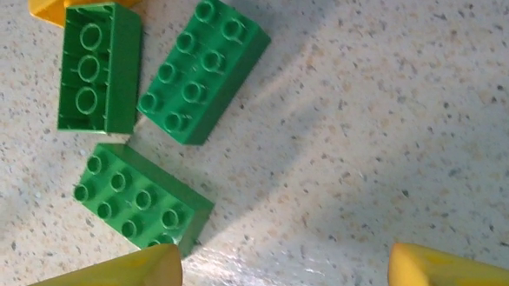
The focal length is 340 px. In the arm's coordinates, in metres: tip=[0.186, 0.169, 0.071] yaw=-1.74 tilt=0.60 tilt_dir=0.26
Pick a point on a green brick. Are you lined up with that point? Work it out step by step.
Green brick: pixel (143, 202)
Going straight down, the gripper lands at: (322, 223)
Gap right in the image ~ -0.079 m
Gap up in the image ~ 0.010 m
Image right, in the arm's axes = (cos(yaw), sin(yaw)) = (cos(-1.74), sin(-1.74)) = (-0.168, -0.986)
Image up, in the arm's axes = (-sin(yaw), cos(yaw)) = (0.986, -0.168)
Move = gap right * image right + gap up * image up = -0.079 * (-0.168, -0.986) + 0.010 * (0.986, -0.168) = (0.023, 0.076) m
New position = tip + move = (0.186, 0.169) + (0.023, 0.076) = (0.209, 0.245) m
Length of the move = sqrt(0.023**2 + 0.076**2) = 0.079 m
Lined up (within 0.02 m)? 0.079 >= 0.02, so no
